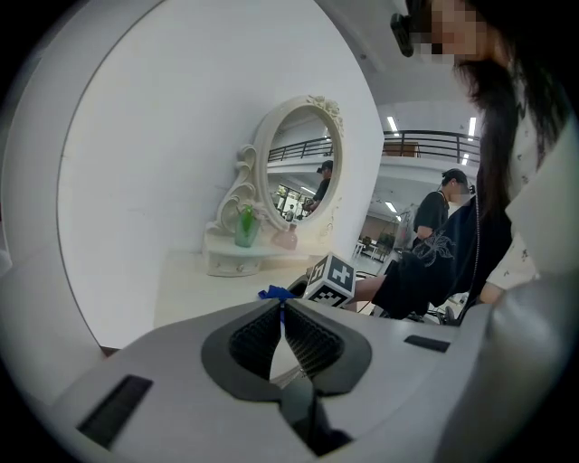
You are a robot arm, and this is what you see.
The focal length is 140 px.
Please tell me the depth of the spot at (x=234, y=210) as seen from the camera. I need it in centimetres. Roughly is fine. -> 45 centimetres.
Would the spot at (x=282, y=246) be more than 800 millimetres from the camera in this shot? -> No.
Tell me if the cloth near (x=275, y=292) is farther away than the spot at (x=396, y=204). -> No.
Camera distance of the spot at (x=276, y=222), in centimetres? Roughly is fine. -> 57 centimetres.
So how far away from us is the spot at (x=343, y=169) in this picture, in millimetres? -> 733 millimetres.
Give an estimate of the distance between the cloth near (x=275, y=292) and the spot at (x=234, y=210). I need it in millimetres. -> 304 millimetres.
